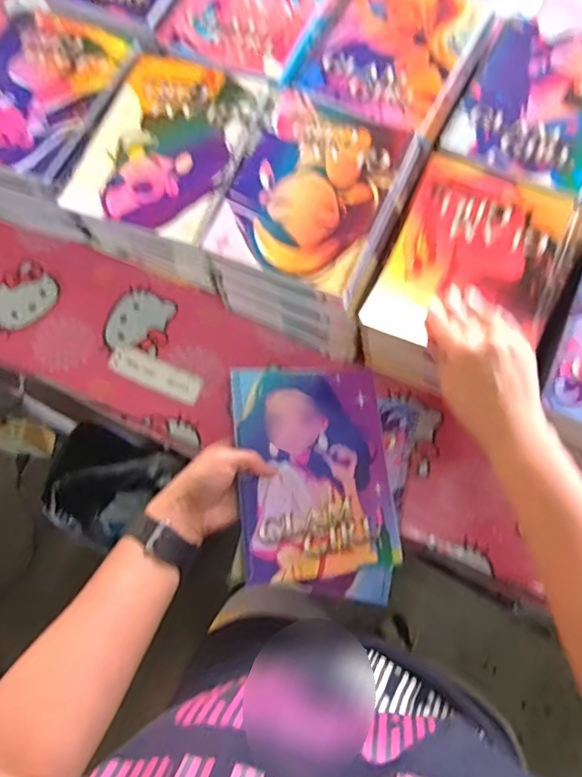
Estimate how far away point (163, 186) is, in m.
0.530
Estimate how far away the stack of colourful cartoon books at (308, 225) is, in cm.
56.6
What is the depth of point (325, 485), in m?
0.504
